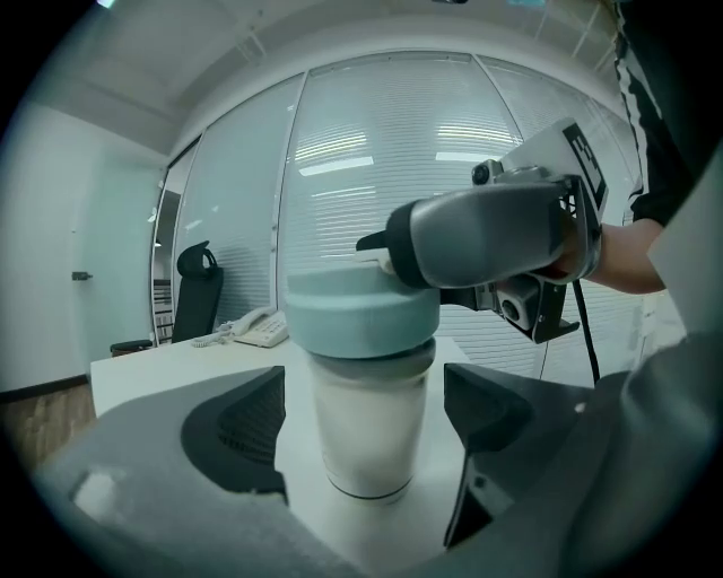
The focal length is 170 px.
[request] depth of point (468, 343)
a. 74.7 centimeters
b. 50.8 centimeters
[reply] b.
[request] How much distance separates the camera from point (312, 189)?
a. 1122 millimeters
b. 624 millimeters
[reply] b.
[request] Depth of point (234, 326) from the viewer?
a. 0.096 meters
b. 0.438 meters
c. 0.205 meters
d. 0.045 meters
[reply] b.
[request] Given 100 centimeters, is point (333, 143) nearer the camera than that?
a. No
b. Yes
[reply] b.
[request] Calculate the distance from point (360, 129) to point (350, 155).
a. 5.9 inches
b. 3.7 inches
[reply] a.
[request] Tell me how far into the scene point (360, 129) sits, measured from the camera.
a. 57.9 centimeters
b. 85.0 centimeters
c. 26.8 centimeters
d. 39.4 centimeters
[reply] a.
